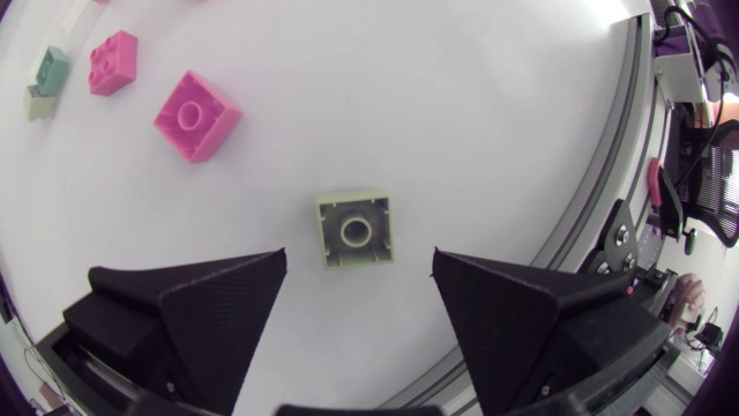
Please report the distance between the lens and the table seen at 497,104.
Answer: 13.0 centimeters
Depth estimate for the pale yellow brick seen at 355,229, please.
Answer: 12.4 centimeters
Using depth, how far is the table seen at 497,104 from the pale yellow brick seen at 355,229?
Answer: 10.6 centimeters
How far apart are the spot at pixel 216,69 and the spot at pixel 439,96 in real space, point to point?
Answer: 11.9 centimeters
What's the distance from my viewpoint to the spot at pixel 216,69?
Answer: 11.4 centimeters
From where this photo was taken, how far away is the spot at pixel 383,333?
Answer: 14.6 centimeters
